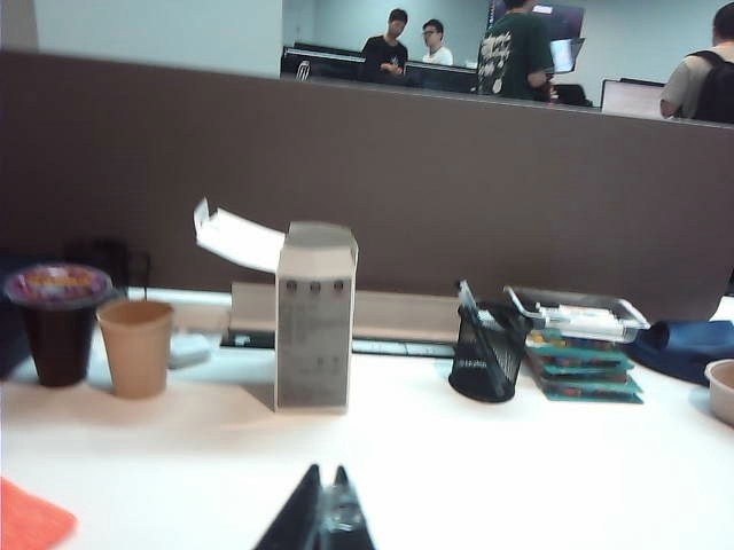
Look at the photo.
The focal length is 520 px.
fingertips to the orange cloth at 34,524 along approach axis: 18.2 cm.
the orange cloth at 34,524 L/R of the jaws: Left.
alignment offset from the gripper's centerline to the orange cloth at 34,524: Left: 24.8 cm; down: 27.0 cm.
